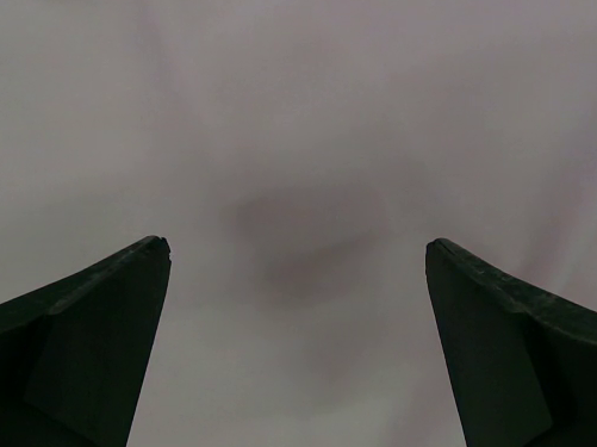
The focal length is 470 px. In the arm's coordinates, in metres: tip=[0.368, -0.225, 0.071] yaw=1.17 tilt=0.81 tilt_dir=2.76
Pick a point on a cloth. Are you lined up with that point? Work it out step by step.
Cloth: at (303, 91)
Where the gripper would land, going straight down: (305, 223)
Offset right in the image ≈ -0.001 m
Offset up in the image ≈ 0.055 m
Image right, in the arm's axes = (cos(yaw), sin(yaw)) = (cos(1.17), sin(1.17)) = (0.390, 0.921)
Image up, in the arm's axes = (-sin(yaw), cos(yaw)) = (-0.921, 0.390)
Move = offset right · image right + offset up · image up = -0.001 · (0.390, 0.921) + 0.055 · (-0.921, 0.390) = (-0.051, 0.021) m
Target = tip + move = (0.368, -0.225) + (-0.051, 0.021) = (0.317, -0.204) m
Length of the move = √((-0.051)² + 0.021²) = 0.055 m
Lined up (within 0.02 m)? 0.055 ≥ 0.02, so no
